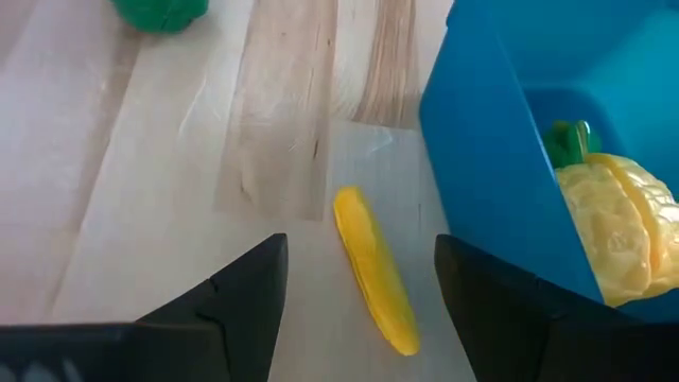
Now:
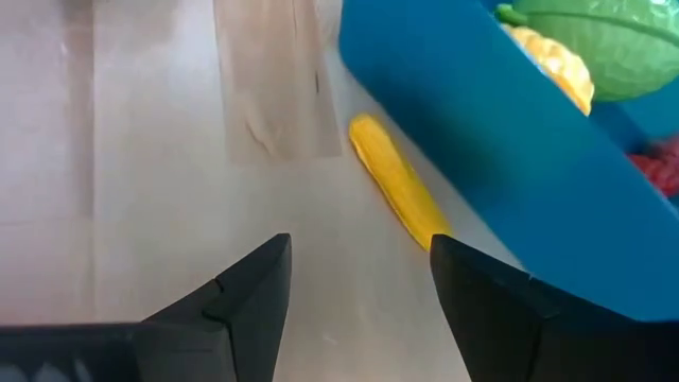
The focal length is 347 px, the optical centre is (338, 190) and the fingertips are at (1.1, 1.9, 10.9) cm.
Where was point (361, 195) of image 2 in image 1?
[334, 267]
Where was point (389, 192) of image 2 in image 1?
[361, 276]
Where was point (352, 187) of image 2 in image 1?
[327, 255]
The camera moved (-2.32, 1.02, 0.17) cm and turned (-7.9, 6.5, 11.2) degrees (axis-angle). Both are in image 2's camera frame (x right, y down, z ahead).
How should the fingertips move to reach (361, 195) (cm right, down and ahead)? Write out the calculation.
Match in image 1: (334, 267)
Lens distortion: small
Corrected for the turn = (334, 267) rotated by (7.9, -6.5, -11.2) degrees = (305, 222)
Parallax in x = 305 − 361 = -56 px
Pixels from centre = 305 − 338 = -33 px
Depth = (focal length × move right − pixels from centre × move ahead) / parallax = (347 × (-2.32) − (-33) × 0.17) / (-56) = (-805.04 − (-5.61)) / (-56) = -799.43 / (-56) = 14.3 cm
Right of the camera = (x − centre x) × depth / focal length = (361 − 338) × 14.3 / 347 = 0.9 cm
Down from the camera = (y − centre y) × depth / focal length = (195 − 190) × 14.3 / 347 = 0.2 cm
From the fingertips = (right, down, depth) − fingertips = (0.9, 0.2, 14.3) − (1.1, 1.9, 10.9) = (-0.2, -1.7, 3.4) cm
Would closing now pinch that exact spot? no
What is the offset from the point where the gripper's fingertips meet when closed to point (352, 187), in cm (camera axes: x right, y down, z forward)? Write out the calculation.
Match in image 1: (327, 255)
Lens distortion: small
Corrected for the turn = (327, 255) rotated by (7.9, -6.5, -11.2) degrees = (296, 212)
Parallax in x = 296 − 352 = -56 px
Pixels from centre = 296 − 338 = -42 px
Depth = (focal length × move right − pixels from centre × move ahead) / parallax = (347 × (-2.32) − (-42) × 0.17) / (-56) = (-805.04 − (-7.14)) / (-56) = -797.9 / (-56) = 14.2 cm
Right of the camera = (x − centre x) × depth / focal length = (352 − 338) × 14.2 / 347 = 0.6 cm
Down from the camera = (y − centre y) × depth / focal length = (187 − 190) × 14.2 / 347 = -0.1 cm
From the fingertips = (right, down, depth) − fingertips = (0.6, -0.1, 14.2) − (1.1, 1.9, 10.9) = (-0.5, -2.0, 3.3) cm
Would closing now pinch that exact spot? no
